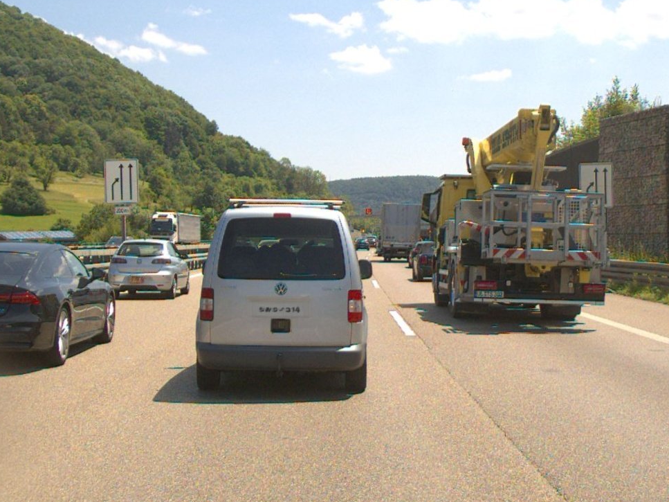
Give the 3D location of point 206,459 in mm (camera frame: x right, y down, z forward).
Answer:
(-893, 1383, 7818)

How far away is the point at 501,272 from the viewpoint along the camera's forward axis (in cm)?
2108

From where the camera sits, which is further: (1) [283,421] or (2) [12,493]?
(1) [283,421]

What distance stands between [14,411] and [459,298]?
12.5m

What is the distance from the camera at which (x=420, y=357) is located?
1470 centimetres

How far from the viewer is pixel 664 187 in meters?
39.8

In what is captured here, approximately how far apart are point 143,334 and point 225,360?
25.5ft

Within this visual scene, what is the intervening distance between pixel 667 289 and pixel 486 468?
22.7 meters

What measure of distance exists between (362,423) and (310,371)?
1.14 m

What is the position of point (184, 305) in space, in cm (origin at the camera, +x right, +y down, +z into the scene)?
(-343, 118, 2554)

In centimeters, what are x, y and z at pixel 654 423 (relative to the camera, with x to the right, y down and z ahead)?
(273, 140, 953)

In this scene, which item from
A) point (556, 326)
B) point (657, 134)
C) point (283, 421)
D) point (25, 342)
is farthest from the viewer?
point (657, 134)

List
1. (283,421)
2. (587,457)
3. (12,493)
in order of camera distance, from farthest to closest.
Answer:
(283,421)
(587,457)
(12,493)

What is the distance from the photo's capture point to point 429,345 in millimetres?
16071

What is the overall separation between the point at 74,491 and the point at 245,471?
1.17m

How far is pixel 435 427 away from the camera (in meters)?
9.27

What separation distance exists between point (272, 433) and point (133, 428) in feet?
3.80

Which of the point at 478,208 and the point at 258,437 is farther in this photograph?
the point at 478,208

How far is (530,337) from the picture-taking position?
1785cm

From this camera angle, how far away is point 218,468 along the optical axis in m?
7.49

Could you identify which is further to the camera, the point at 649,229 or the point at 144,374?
the point at 649,229

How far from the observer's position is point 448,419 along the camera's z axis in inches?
379

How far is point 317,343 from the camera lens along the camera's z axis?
1055 centimetres
